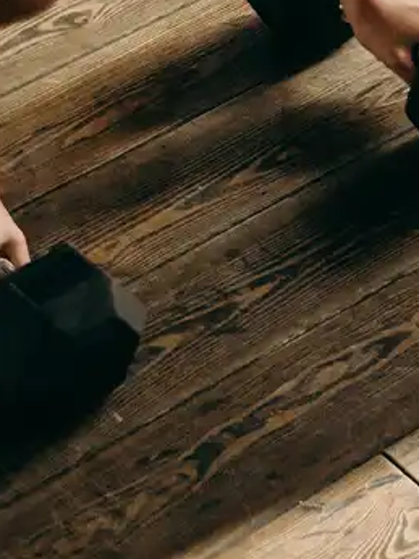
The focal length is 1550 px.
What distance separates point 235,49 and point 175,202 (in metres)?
0.24

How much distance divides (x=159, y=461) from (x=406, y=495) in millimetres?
219

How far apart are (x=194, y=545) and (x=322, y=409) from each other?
185 millimetres

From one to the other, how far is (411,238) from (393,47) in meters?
0.20

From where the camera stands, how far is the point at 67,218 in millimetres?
1567

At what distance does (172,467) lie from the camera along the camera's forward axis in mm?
1358

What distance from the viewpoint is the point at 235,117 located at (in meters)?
1.66

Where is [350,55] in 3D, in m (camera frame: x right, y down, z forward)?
(0.16, -0.25, 1.73)

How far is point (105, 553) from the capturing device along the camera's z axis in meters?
1.30

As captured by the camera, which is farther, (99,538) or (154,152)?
(154,152)

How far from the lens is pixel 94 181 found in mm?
1602

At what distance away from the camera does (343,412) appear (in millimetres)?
1394

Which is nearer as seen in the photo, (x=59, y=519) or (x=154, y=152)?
(x=59, y=519)

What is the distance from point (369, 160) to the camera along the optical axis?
63.5 inches

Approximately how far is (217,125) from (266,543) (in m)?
0.53

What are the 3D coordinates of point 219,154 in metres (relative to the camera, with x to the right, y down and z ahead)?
(0.01, -0.13, 1.63)

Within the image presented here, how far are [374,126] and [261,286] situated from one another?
255 millimetres

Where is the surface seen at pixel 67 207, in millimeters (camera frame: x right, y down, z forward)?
(-145, -73, 1578)

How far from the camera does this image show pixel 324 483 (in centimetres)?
134

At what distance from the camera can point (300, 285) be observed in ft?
4.93

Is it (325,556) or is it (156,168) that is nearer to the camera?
(325,556)
